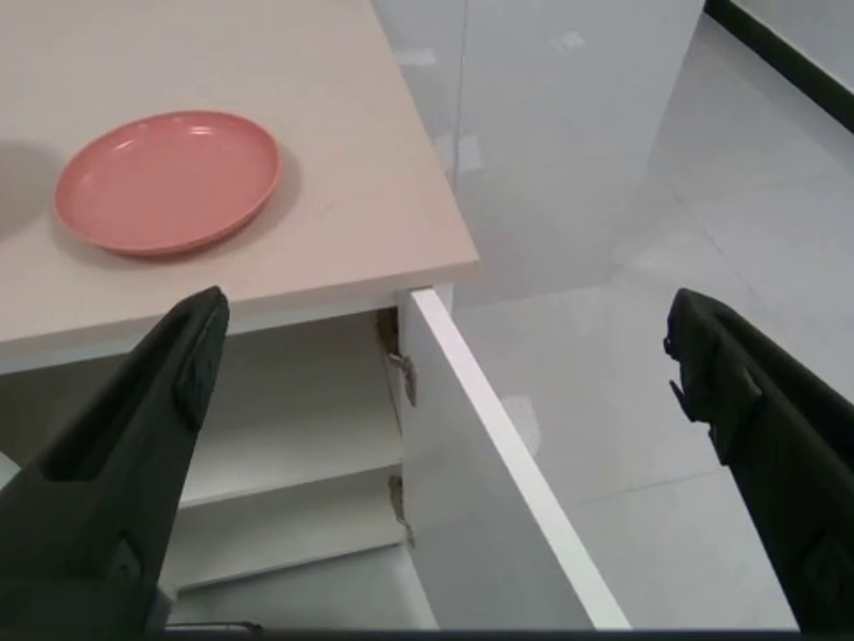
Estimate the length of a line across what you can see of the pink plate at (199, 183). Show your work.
Actual size ≈ 16.7 cm
Opposite edges: (59, 183), (276, 183)
Size in the image = 276 - 59 = 217 px
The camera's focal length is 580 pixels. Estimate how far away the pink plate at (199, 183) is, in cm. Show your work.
Distance from the camera = focal length * actual size / size in the image = 580 * 16.7 / 217 = 44.6 cm
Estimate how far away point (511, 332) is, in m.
1.304
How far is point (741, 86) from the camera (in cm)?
179.7
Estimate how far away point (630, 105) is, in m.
1.084
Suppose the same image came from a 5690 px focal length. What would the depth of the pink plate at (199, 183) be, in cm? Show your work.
Distance from the camera = focal length * actual size / size in the image = 5690 * 16.7 / 217 = 437.9 cm
